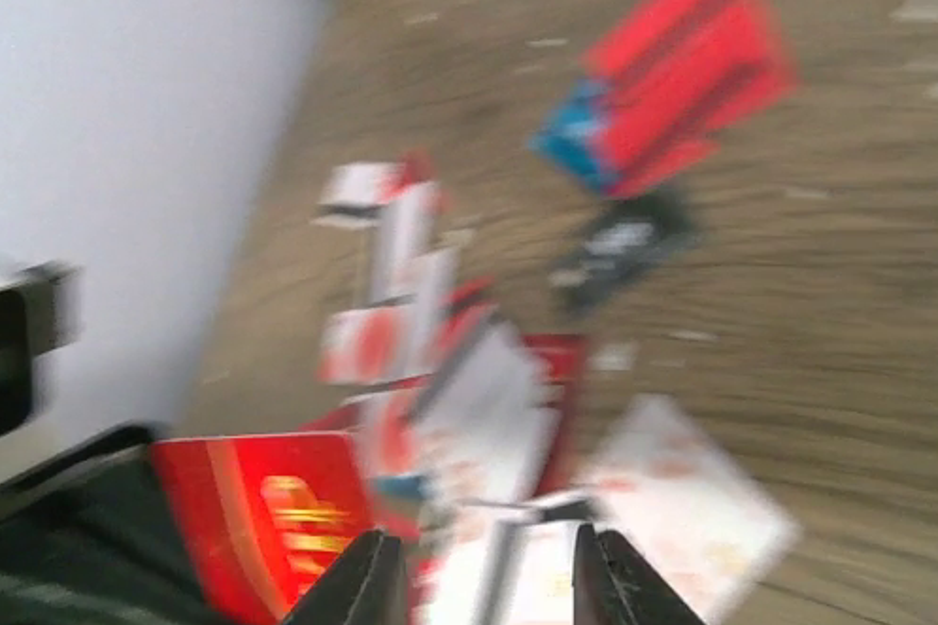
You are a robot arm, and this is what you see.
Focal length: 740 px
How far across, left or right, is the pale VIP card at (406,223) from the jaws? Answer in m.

left 0.057 m

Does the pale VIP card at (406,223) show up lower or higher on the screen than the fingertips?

higher

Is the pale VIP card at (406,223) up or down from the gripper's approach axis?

down

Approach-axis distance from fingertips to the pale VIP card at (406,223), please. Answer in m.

0.433 m

